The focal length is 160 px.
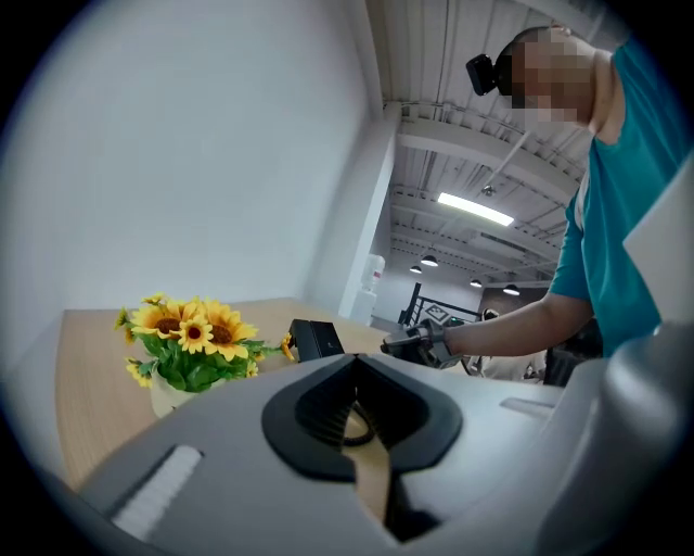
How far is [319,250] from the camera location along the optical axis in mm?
1122

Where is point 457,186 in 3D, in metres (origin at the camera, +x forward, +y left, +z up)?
(2.058, -1.670, 1.399)

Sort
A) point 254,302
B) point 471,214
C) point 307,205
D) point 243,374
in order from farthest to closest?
point 471,214 > point 307,205 > point 254,302 > point 243,374

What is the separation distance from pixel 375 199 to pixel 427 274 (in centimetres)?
348.8

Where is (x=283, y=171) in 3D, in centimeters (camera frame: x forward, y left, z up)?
(60.2, 27.7, 45.4)

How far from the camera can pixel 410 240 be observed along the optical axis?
159.37 inches

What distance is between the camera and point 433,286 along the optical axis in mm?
4074

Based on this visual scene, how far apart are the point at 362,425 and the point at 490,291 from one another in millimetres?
5500

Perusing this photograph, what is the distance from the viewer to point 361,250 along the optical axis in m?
1.29

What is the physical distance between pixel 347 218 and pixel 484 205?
1755 mm

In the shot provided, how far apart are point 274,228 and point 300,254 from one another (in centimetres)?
26.9

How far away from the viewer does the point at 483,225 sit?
2.56m

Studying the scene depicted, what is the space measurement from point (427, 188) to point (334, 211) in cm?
216.0

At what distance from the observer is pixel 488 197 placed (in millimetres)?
1923

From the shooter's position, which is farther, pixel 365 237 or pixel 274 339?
pixel 365 237

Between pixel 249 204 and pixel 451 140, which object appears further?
pixel 451 140

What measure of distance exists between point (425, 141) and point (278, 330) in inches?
75.85

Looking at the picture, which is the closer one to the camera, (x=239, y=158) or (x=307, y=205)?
(x=239, y=158)

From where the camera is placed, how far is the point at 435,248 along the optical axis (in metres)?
3.85

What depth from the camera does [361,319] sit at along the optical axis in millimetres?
1757

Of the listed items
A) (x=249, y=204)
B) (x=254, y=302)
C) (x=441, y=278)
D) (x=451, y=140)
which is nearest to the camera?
(x=249, y=204)

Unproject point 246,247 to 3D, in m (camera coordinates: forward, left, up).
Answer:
(0.573, 0.395, 0.117)

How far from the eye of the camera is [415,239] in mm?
3856
